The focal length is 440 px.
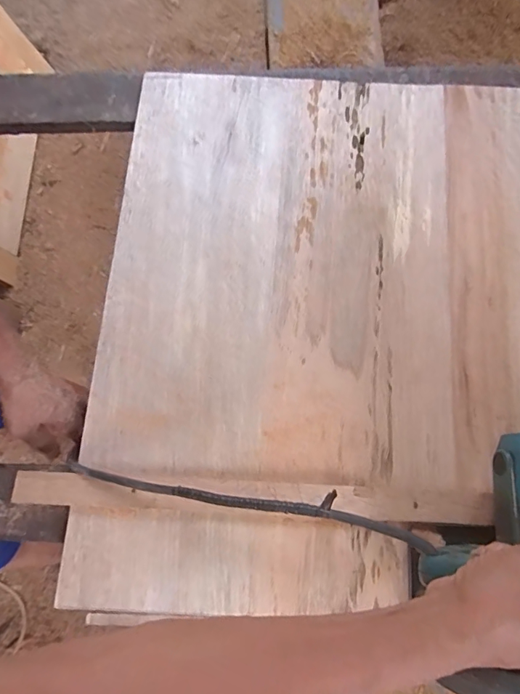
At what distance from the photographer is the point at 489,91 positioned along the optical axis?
586 millimetres

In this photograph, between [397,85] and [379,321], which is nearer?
[379,321]

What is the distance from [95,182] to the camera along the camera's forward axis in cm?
145.1

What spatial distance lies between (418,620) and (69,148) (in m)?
1.597

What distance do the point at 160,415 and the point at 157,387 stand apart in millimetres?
33

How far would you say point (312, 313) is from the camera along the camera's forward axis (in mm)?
522

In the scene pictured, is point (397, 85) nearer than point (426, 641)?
No

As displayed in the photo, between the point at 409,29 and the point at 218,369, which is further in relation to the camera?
the point at 409,29

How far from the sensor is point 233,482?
47.3 cm

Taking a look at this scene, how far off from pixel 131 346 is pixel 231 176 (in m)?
0.250

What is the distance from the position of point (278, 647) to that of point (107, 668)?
0.318 ft

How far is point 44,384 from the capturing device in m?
0.538

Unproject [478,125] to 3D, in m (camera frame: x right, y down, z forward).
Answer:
(0.298, -0.295, 0.570)

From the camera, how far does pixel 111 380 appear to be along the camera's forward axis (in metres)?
0.527

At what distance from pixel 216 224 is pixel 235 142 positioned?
0.121 metres

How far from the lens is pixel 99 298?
4.412 feet

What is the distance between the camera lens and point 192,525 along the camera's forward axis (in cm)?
46.6

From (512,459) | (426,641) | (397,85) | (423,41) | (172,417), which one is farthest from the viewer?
(423,41)

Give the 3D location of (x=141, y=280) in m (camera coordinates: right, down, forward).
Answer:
(-0.138, -0.077, 0.557)

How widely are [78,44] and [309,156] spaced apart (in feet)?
4.717

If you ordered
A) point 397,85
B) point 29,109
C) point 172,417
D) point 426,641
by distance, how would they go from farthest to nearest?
point 29,109 > point 397,85 > point 172,417 > point 426,641

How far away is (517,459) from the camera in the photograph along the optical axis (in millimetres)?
372

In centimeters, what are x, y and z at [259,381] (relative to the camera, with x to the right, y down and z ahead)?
(0.3, 4.2, 50.5)
